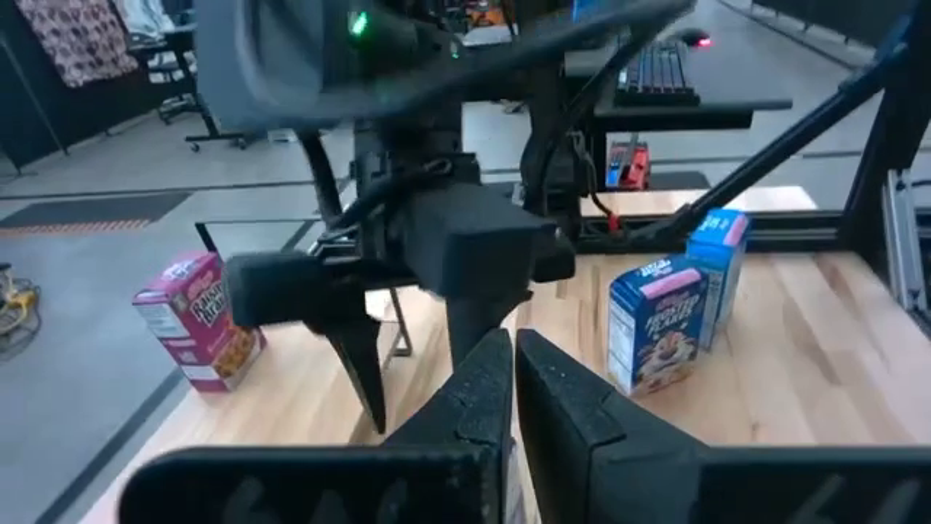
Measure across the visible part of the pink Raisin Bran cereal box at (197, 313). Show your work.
Real size ≈ 13.0 cm
Opposite edges: (167, 268), (241, 378)
Size in pixels = √((241 - 167)² + (378 - 268)²) = 133 px
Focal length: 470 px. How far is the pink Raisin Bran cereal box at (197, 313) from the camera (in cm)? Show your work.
Distance = focal length × real size / size in pixels = 470 × 13.0 / 133 = 45.9 cm
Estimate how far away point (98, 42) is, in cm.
475.1
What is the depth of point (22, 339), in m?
2.181
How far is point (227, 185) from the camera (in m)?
3.438
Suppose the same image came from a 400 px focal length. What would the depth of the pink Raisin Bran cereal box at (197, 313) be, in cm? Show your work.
Distance = focal length × real size / size in pixels = 400 × 13.0 / 133 = 39.1 cm
